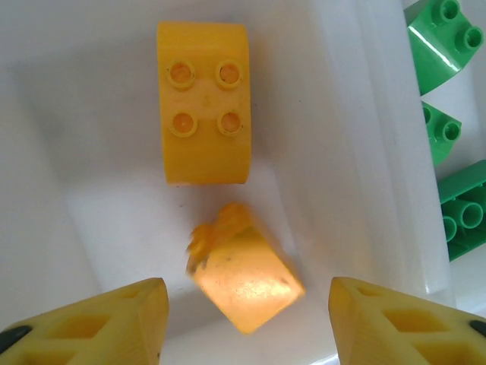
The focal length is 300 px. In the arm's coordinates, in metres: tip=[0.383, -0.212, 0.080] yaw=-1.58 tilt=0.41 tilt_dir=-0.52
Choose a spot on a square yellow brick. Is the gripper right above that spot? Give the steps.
Square yellow brick: pixel (244, 273)
Going straight down, the gripper lands at: (235, 265)
Gap right in the picture: about 0.004 m
Gap up in the picture: about -0.004 m
Picture right, in the arm's axes = (cos(yaw), sin(yaw)) = (cos(-1.58), sin(-1.58)) = (-0.009, -1.000)
Picture up, in the arm's axes = (-sin(yaw), cos(yaw)) = (1.000, -0.009)
Move = gap right * picture right + gap up * picture up = 0.004 * (-0.009, -1.000) + (-0.004) * (1.000, -0.009) = (-0.004, -0.004) m
Goal = tip + move = (0.383, -0.212) + (-0.004, -0.004) = (0.379, -0.216) m
Distance to move = sqrt((-0.004)^2 + (-0.004)^2) = 0.006 m
Lined up (within 0.02 m)? 0.006 < 0.02, so yes
